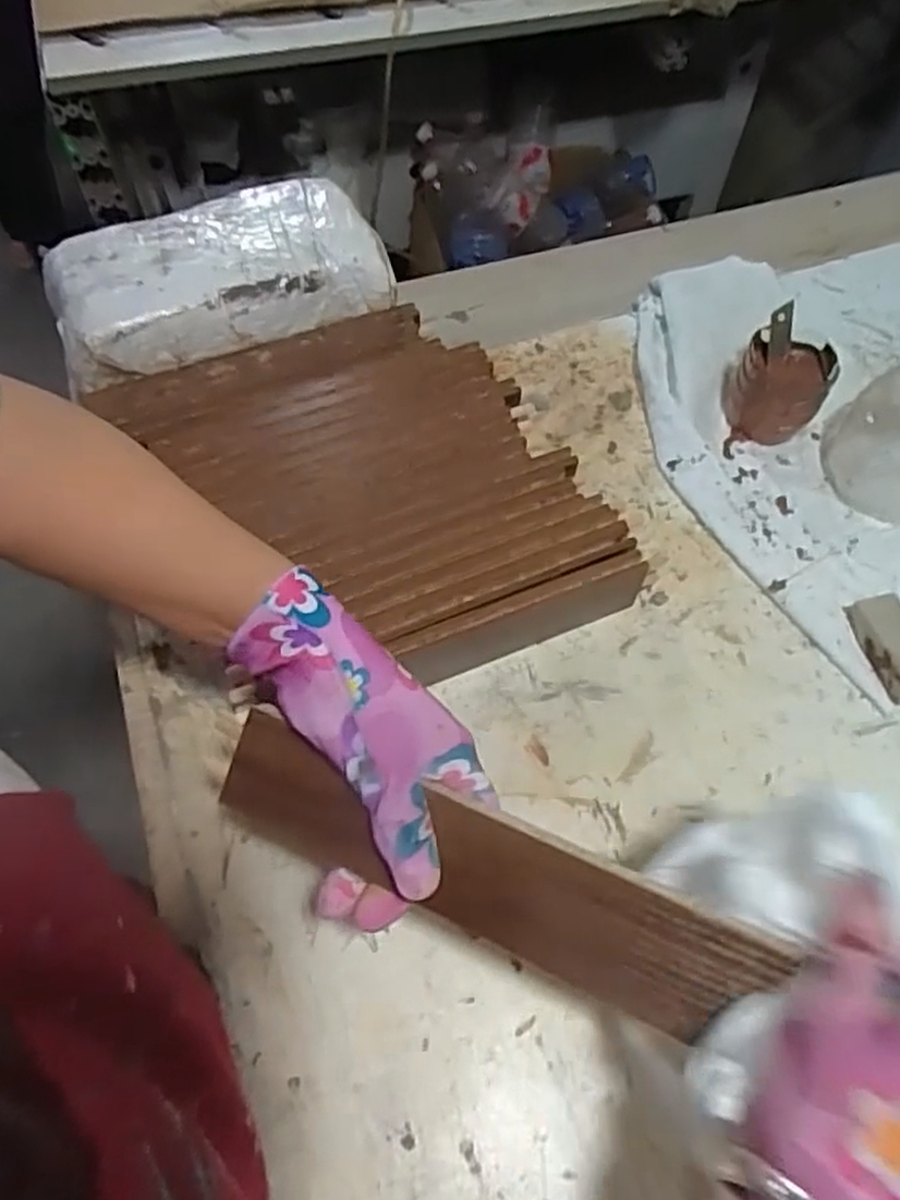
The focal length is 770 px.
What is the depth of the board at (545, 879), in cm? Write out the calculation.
Opposite edges: (236, 738), (775, 986)
True size ≈ 25.6 cm
Size in the image = √((775 − 236)² + (986 − 738)²) = 593 px
Distance = focal length × true size ÷ size in the image = 770 × 25.6 ÷ 593 = 33.2 cm
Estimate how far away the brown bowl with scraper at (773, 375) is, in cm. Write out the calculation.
Opposite edges: (815, 346), (725, 448)
True size ≈ 10.6 cm
Size in the image = √((815 − 725)² + (448 − 346)²) = 136 px
Distance = focal length × true size ÷ size in the image = 770 × 10.6 ÷ 136 = 60.0 cm
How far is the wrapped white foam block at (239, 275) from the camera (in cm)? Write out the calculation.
Opposite edges: (56, 327), (379, 236)
True size ≈ 25.5 cm
Size in the image = √((379 − 56)² + (327 − 236)²) = 336 px
Distance = focal length × true size ÷ size in the image = 770 × 25.5 ÷ 336 = 58.4 cm
